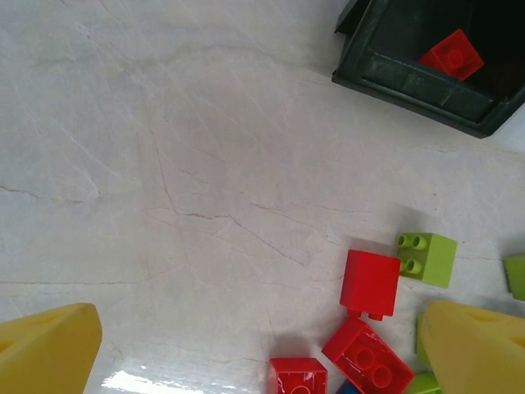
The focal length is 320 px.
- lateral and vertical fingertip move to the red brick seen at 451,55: right by 13.9 cm, then up by 6.4 cm
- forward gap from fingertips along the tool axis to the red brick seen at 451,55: 18.3 cm
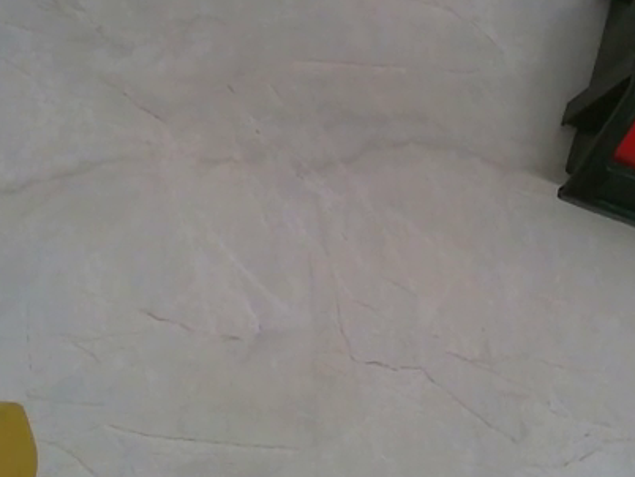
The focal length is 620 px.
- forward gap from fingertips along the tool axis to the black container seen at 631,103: 19.8 cm
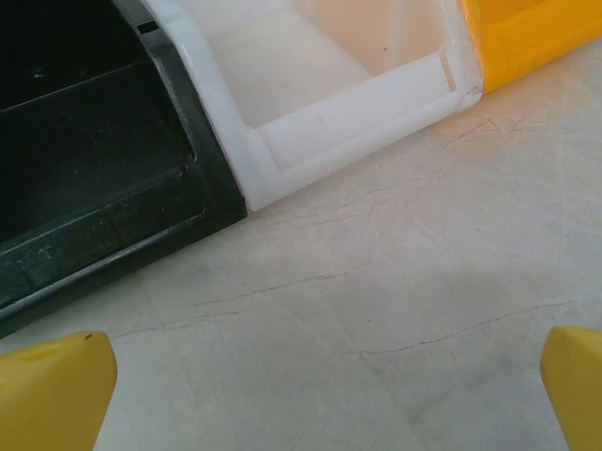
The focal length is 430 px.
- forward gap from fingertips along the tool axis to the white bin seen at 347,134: 10.1 cm
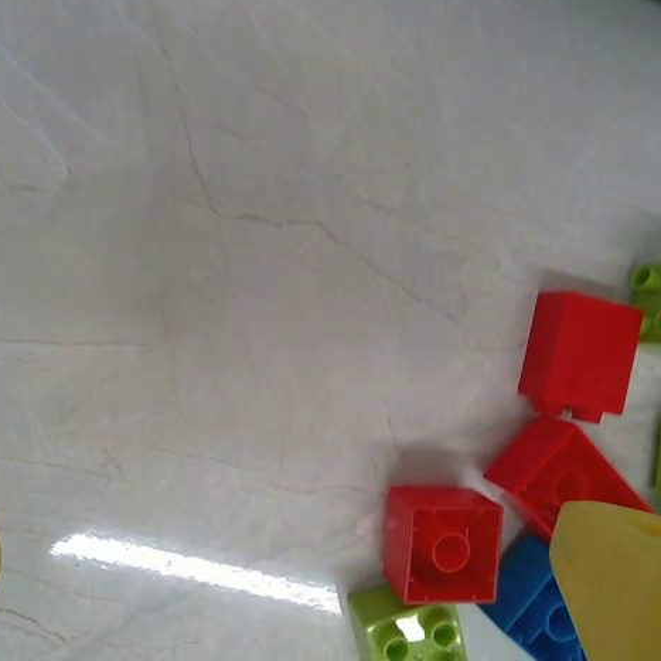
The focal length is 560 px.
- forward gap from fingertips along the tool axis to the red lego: 6.1 cm
